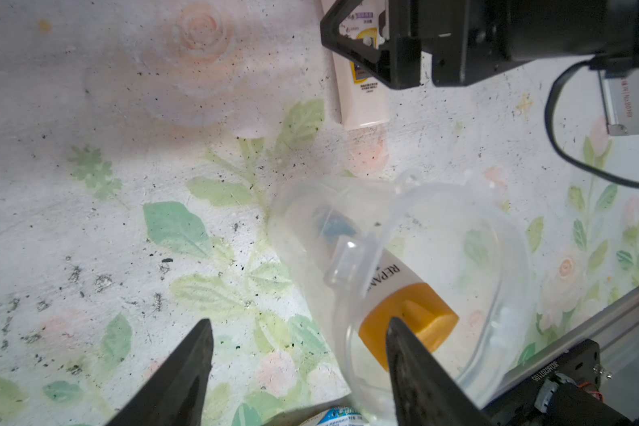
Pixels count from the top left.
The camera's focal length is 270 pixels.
How far up or down in the gripper frame must the TCP shift to be aligned with the bottle at (361, 91)?
a. 0.053 m up b. 0.053 m down
Answer: a
How far laterally do the gripper fingers have to travel to be aligned with the bottle at (361, 91)?
a. 0.044 m left b. 0.044 m right
Answer: b
Camera-to-bottle at (361, 91) range?
a. 0.289 m b. 0.204 m
Answer: b
